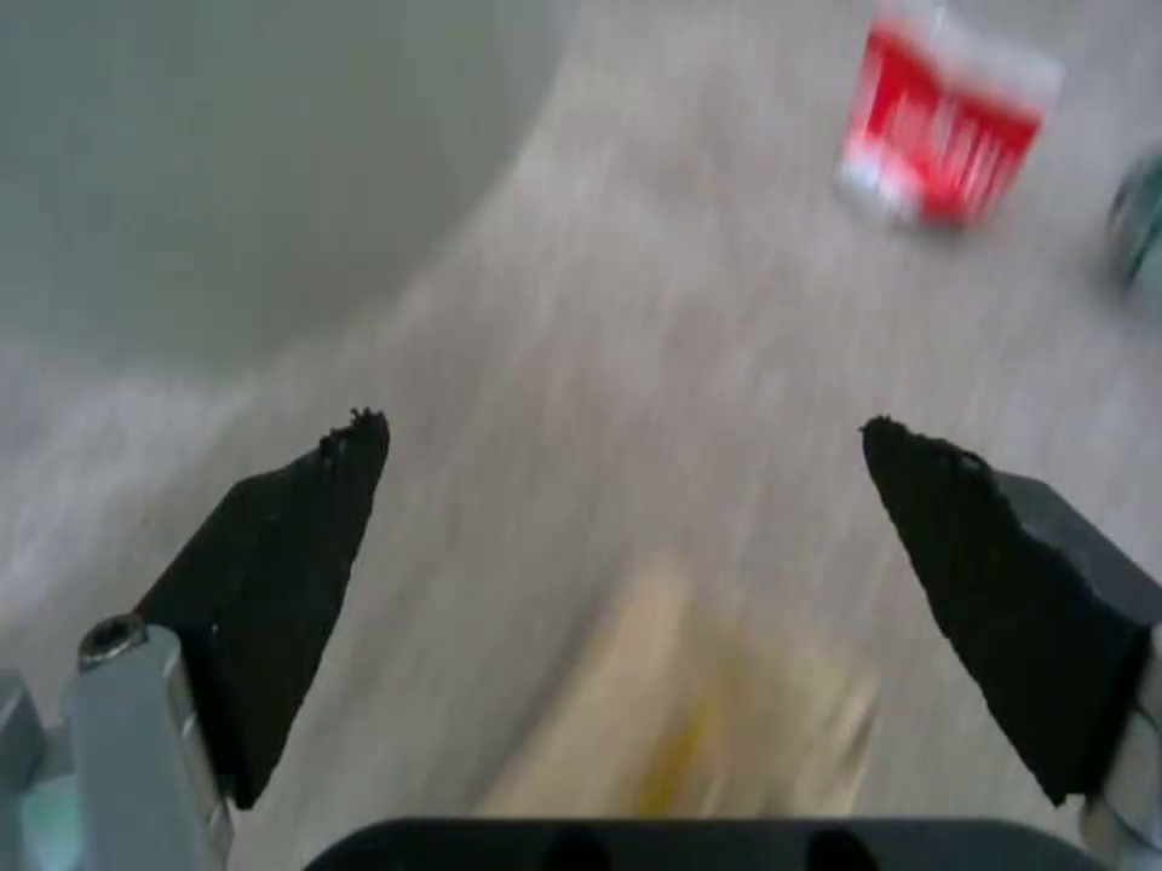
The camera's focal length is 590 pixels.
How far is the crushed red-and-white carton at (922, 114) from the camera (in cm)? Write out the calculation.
True span ≈ 13.6 cm
Opposite edges: (858, 85), (1023, 160)
Apparent span = sqrt((1023 - 858)^2 + (160 - 85)^2) = 181 px
Depth = focal length * true span / apparent span = 590 * 13.6 / 181 = 44.3 cm
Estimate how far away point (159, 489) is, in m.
0.291
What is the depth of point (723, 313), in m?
0.371
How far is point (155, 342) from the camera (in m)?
0.351
